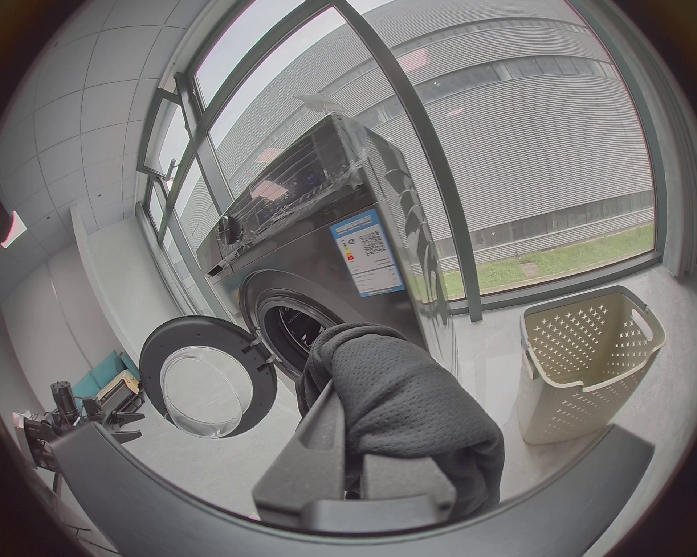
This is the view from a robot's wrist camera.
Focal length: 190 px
Prompt: How much distance separates the camera from the spot at x=488, y=402? Roughly is fine. Use a full sentence.
Response: The range from the camera to the spot at x=488, y=402 is 480 millimeters.

Prompt: How far is the spot at x=481, y=363 away from the spot at x=484, y=252? Roughly is fine. Use a full sentence.
Response: The straight-line distance between the spot at x=481, y=363 and the spot at x=484, y=252 is 530 millimeters.

Prompt: hey which is further back, the spot at x=343, y=166 or the spot at x=403, y=282
Use a full sentence.
Response: Given the spot at x=343, y=166 and the spot at x=403, y=282, the farther one from the lens is the spot at x=403, y=282.

Prompt: Order the spot at x=484, y=252 and the spot at x=370, y=111 by distance to the camera: which is closest? Use a full sentence.
Response: Of the spot at x=484, y=252 and the spot at x=370, y=111, the one in front from the camera's view is the spot at x=370, y=111.

Prompt: What is the distance between the camera and the spot at x=270, y=441? Roughly is fine. Use a full sentence.
Response: By my estimate, the spot at x=270, y=441 is 656 millimeters from the camera.

Prompt: how far away is the spot at x=481, y=363 from the camera in this shot
Roughly is fine. Use a full sentence.
Response: Seen from the camera, the spot at x=481, y=363 lies at a depth of 630 millimeters.

